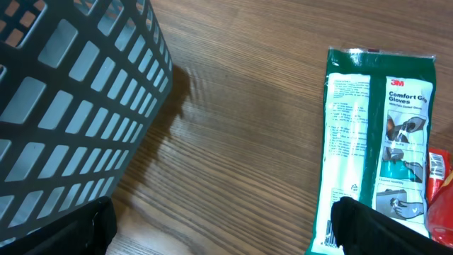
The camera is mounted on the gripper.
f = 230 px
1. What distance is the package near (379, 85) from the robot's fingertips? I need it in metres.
0.304 metres.
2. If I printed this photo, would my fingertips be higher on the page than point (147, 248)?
Yes.
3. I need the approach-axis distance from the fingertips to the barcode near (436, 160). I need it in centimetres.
17.1 centimetres.
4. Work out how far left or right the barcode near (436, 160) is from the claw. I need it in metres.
0.266 metres right.
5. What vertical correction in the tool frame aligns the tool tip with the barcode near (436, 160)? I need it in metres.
0.091 metres down.
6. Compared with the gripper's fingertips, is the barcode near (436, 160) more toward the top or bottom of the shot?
Top.
